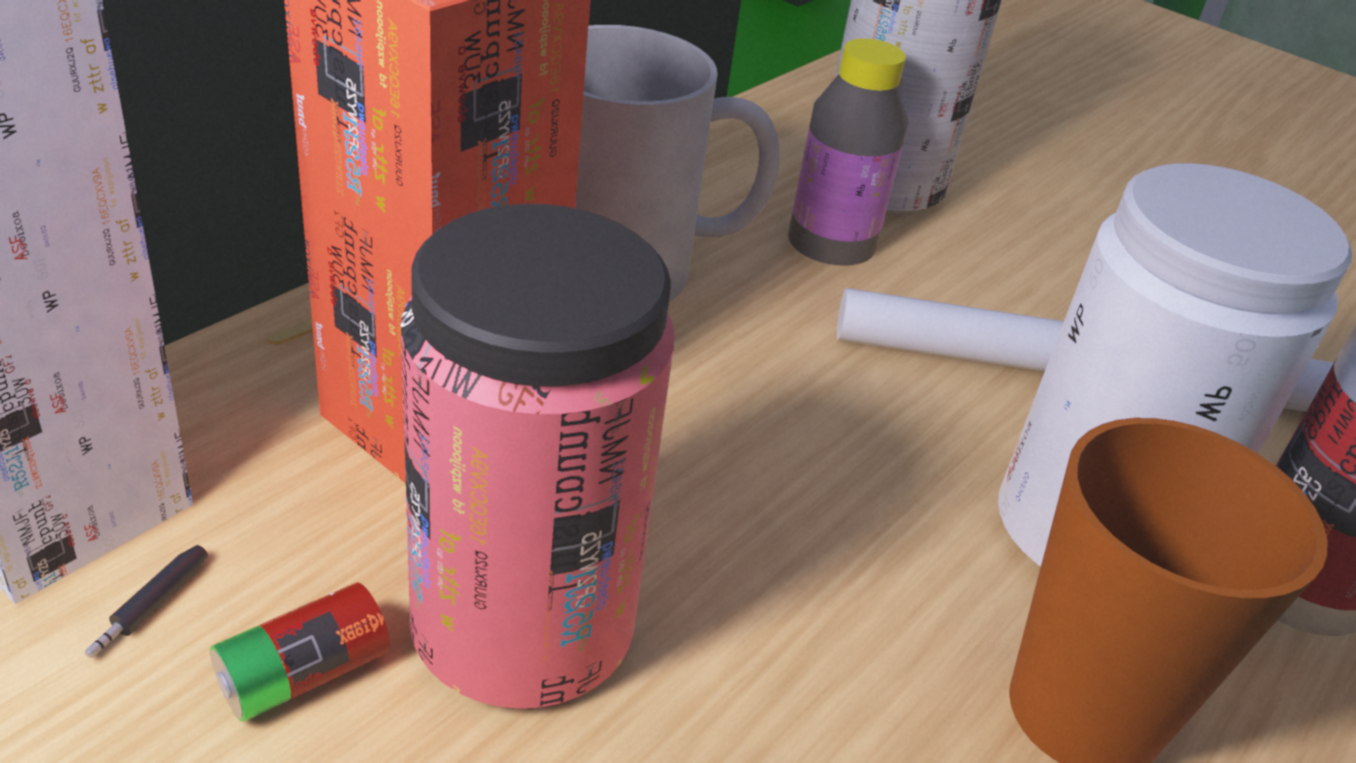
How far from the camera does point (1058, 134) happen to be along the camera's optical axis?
79.8cm

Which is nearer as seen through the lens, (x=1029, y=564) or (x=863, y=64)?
(x=1029, y=564)

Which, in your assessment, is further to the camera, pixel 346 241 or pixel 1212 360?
pixel 346 241

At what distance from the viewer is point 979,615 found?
1.522 ft

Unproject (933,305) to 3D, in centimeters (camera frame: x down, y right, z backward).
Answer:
(-3.6, 11.9, -57.8)

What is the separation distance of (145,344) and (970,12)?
1.376 feet

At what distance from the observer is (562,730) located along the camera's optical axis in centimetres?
40.3

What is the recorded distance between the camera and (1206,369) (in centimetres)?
40.4

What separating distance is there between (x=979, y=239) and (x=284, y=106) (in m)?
0.521

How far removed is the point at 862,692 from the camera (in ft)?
1.409

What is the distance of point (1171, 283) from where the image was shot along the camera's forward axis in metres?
0.398

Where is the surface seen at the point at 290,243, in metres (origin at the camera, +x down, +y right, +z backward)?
(-0.109, -0.305, -0.974)

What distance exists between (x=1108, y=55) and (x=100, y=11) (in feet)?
2.482

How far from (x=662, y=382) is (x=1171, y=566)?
0.648ft

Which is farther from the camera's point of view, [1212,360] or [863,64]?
[863,64]

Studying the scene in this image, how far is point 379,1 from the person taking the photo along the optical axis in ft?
1.197

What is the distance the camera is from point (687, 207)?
57.1cm
